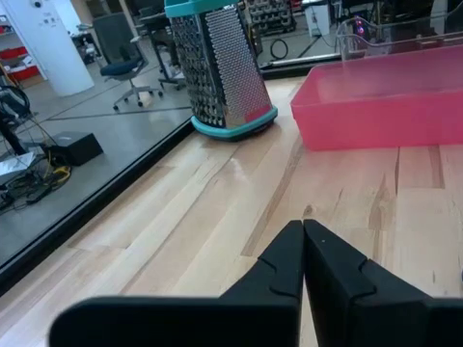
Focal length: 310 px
State the lateral offset of the pink tray at (438, 95) with respect to the gripper tips. Give it in cm. Digits only. Count right as positive. 16.2
From this vantage point, how far off is the pink tray at (438, 95)? Give it in cm. Digits only. 32.8
